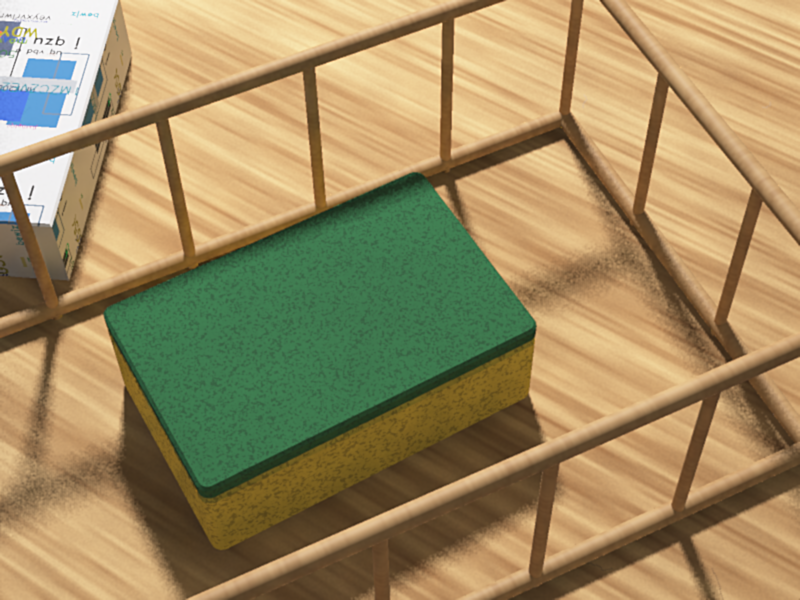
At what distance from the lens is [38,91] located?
49.7 centimetres

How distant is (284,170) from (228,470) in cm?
14.8

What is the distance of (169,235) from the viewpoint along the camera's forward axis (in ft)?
1.636

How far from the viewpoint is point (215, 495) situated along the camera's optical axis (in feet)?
1.315

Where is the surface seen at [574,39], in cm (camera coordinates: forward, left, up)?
(48.9, -5.9, 8.8)

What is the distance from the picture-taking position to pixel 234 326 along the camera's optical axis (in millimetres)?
429

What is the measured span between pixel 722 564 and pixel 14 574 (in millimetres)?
207

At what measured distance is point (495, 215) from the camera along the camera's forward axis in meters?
0.502

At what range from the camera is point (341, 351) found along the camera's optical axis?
1.388 ft

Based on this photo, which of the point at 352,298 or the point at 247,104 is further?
the point at 247,104

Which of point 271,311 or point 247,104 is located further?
point 247,104

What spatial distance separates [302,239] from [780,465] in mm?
160

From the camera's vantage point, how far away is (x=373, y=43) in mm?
445

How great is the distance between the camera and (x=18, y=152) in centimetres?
41.7

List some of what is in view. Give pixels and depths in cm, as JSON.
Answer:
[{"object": "sponge", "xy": [321, 355], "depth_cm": 42.2}]

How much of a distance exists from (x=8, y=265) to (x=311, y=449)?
13.9 centimetres

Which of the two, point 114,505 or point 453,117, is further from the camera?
point 453,117

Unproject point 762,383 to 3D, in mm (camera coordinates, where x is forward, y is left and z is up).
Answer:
(453, -113, -26)
